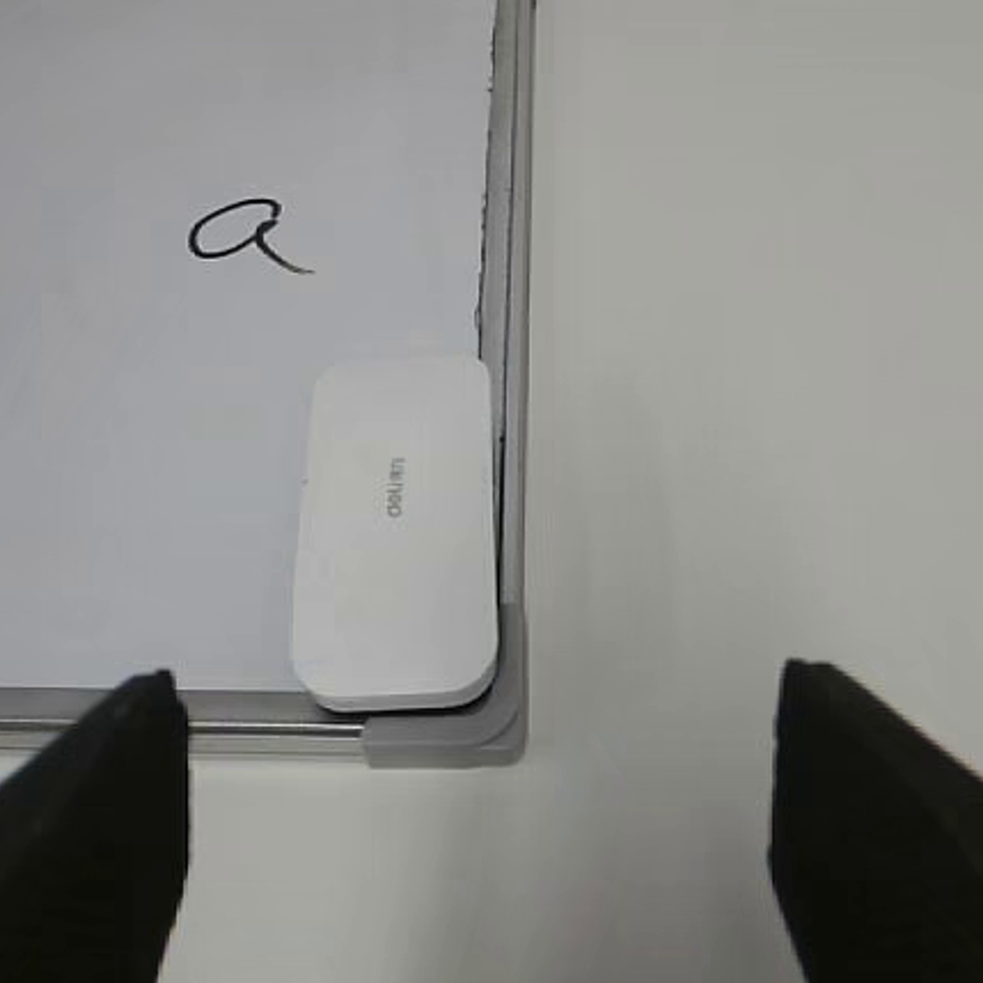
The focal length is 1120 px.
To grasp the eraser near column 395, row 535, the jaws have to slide left.
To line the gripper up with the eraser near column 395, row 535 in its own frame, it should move 2 centimetres to the left and 8 centimetres down.
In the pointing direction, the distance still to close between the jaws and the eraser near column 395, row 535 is 21 centimetres.
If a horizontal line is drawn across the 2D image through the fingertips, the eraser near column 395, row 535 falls above it.
